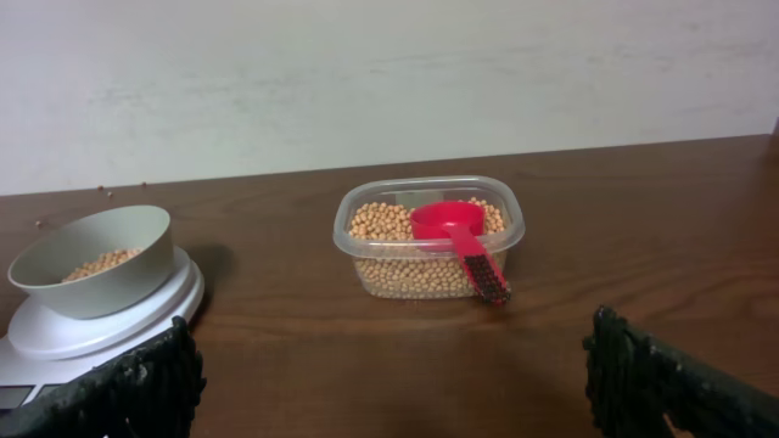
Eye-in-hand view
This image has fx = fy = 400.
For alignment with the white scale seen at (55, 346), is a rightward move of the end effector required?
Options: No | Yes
No
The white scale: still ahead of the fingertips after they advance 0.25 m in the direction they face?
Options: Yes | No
No
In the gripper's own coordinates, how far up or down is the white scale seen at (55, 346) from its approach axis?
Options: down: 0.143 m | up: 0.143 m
down: 0.143 m
